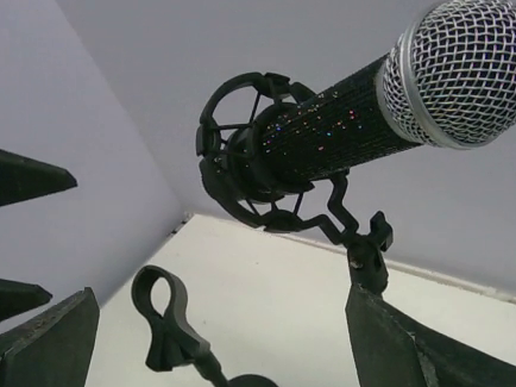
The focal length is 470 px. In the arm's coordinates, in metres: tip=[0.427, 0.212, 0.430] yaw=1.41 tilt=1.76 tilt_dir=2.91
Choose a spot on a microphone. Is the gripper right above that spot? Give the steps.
Microphone: pixel (460, 76)
Where the gripper would land: below the picture
Error right in the picture ≈ 0.090 m
Error up in the picture ≈ 0.039 m
Picture right, in the arm's axes = (cos(yaw), sin(yaw)) = (cos(1.41), sin(1.41)) = (0.160, 0.987)
Picture up, in the arm's axes = (-sin(yaw), cos(yaw)) = (-0.987, 0.160)
Move = error right · picture right + error up · picture up = 0.090 · (0.160, 0.987) + 0.039 · (-0.987, 0.160) = (-0.024, 0.095) m
Goal = tip + move = (0.427, 0.212) + (-0.024, 0.095) = (0.403, 0.307) m
Distance to move = √((-0.024)² + 0.095²) = 0.098 m
Lined up (within 0.02 m)? 0.098 ≥ 0.02, so no
